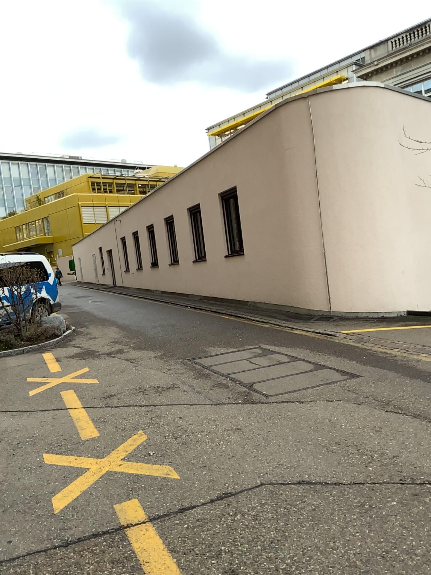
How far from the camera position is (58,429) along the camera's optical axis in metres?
4.16

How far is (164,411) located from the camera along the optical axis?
14.6 feet

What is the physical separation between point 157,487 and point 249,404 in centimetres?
163

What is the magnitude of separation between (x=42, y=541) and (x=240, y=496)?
110cm

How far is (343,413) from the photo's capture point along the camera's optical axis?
4023 mm

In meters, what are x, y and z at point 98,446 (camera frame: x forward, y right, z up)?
(3.76, -0.91, -1.31)

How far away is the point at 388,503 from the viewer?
262cm

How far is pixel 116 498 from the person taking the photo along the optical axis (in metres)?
2.91

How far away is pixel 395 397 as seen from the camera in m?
4.29

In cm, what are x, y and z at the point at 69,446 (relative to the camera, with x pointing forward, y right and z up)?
(380, -115, -132)

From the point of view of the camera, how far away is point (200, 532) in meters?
2.48

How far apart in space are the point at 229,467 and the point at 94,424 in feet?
5.04

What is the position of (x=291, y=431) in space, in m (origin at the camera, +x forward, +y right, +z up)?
(3.74, 0.61, -1.18)

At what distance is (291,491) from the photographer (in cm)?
281

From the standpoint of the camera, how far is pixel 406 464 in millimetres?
3035
